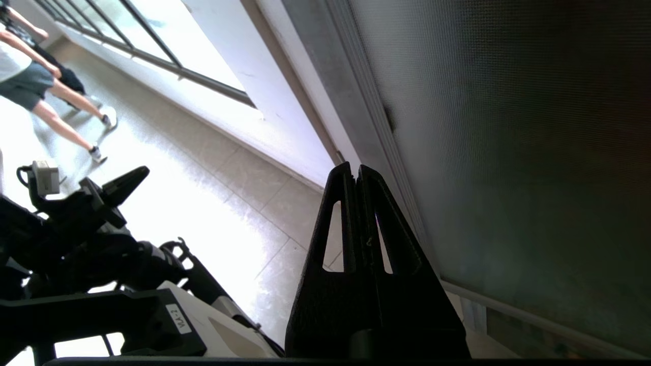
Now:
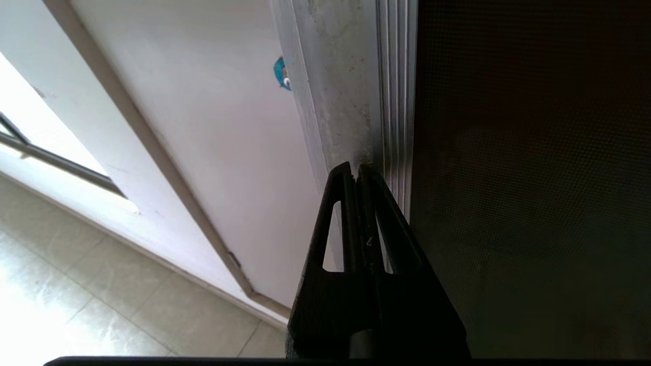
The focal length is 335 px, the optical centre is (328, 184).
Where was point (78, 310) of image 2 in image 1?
[224, 201]
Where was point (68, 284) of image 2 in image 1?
[216, 182]
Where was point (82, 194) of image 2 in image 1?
[221, 108]
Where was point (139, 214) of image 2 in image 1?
[263, 120]
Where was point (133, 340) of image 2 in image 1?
[262, 227]
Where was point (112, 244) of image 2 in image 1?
[244, 153]
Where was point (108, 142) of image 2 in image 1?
[239, 47]
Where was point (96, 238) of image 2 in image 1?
[233, 148]
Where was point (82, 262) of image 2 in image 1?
[224, 166]
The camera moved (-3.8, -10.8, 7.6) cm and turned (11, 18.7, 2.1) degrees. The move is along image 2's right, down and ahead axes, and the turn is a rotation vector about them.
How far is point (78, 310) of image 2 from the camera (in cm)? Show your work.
Match in image 1: (224, 201)
Lens distortion: small
Corrected for the turn = (224, 201) rotated by (-11, -18.7, -2.1) degrees = (81, 284)
Parallax in y = 284 - 310 = -26 px
Pixels from centre = 284 - 184 = 100 px
Depth = (focal length * move down - pixels from centre * move ahead) / parallax = (335 * (-10.8) - 100 * 7.6) / (-26) = (-3618 - 760) / (-26) = -4378 / (-26) = 168.4 cm
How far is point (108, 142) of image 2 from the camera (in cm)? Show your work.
Match in image 1: (239, 47)
Lens distortion: small
Corrected for the turn = (239, 47) rotated by (-11, -18.7, -2.1) degrees = (111, 109)
Parallax in y = 109 - 142 = -33 px
Pixels from centre = 109 - 184 = -75 px
Depth = (focal length * move down - pixels from centre * move ahead) / parallax = (335 * (-10.8) - (-75) * 7.6) / (-33) = (-3618 - (-570)) / (-33) = -3048 / (-33) = 92.4 cm
